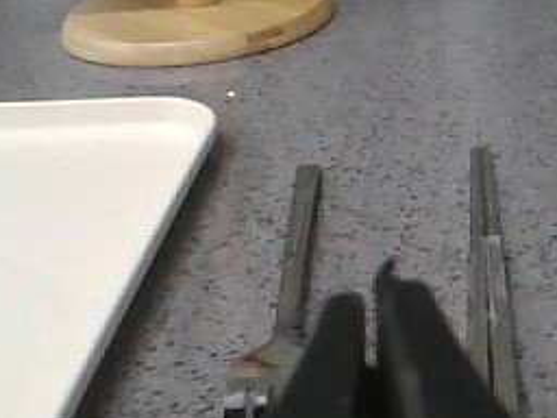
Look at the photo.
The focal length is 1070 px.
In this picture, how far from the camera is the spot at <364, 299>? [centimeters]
32.1

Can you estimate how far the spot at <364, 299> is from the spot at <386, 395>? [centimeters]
22.9

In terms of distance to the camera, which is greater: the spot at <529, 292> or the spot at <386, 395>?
spot at <529, 292>

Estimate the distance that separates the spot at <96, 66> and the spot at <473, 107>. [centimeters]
20.3

